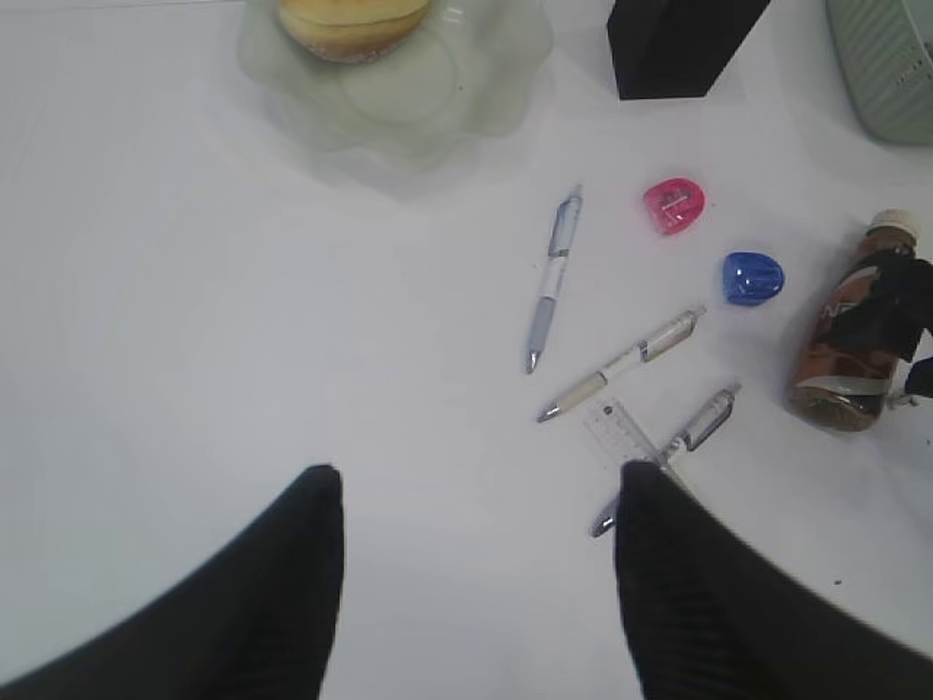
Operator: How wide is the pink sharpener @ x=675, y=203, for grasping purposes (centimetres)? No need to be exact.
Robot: My estimate is 4 cm.
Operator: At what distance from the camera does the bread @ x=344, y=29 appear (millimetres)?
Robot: It's 495 mm away.
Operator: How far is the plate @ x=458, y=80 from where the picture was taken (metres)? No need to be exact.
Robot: It's 0.55 m away.
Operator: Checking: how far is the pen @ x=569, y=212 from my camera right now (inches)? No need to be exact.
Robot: It's roughly 21 in from the lens.
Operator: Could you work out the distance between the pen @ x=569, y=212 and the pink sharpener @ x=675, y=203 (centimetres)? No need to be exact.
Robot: 8 cm or so.
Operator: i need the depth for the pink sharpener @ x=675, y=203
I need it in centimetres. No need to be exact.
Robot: Roughly 52 cm from the viewpoint.
